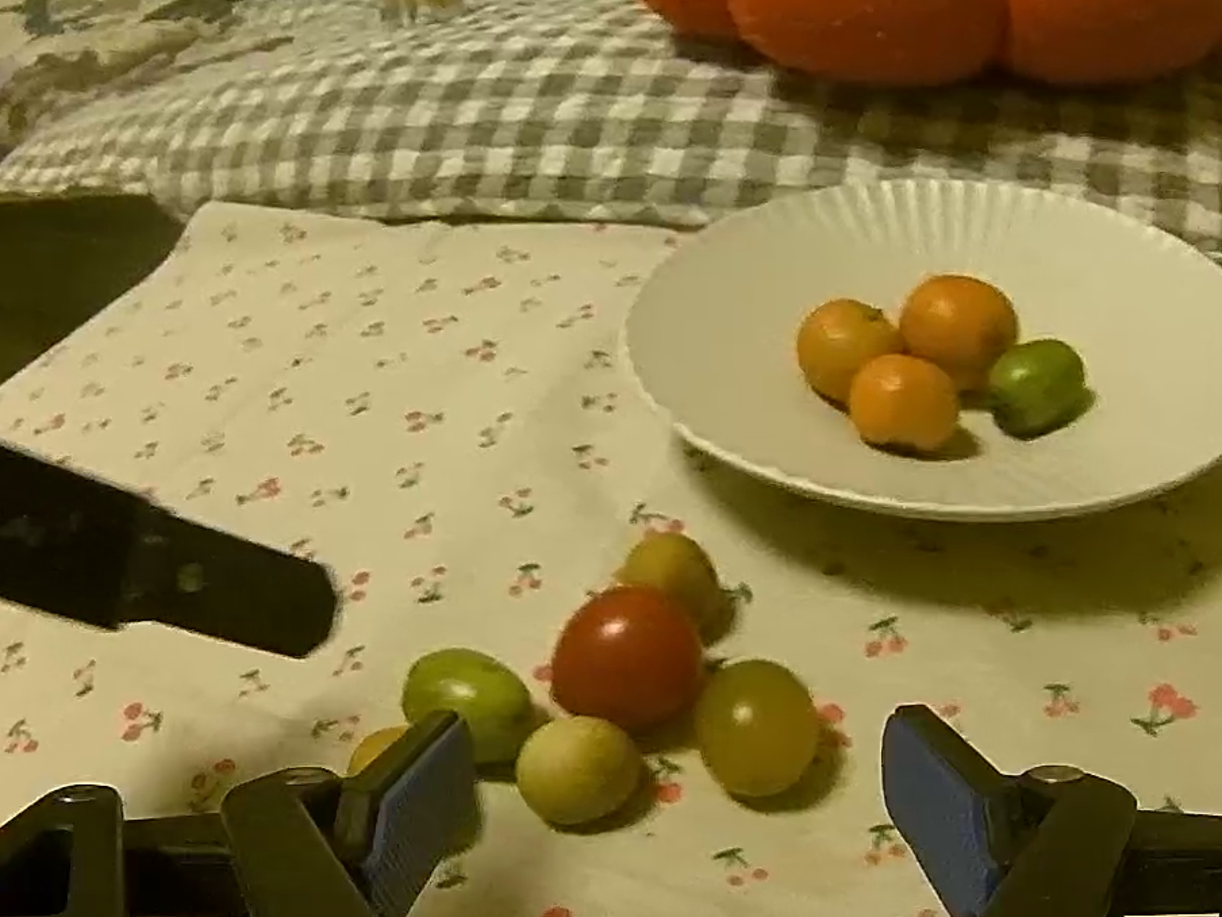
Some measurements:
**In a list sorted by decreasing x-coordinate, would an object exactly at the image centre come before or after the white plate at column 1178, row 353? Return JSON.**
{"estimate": "after"}

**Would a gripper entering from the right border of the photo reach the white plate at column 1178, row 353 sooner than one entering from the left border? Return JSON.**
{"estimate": "yes"}

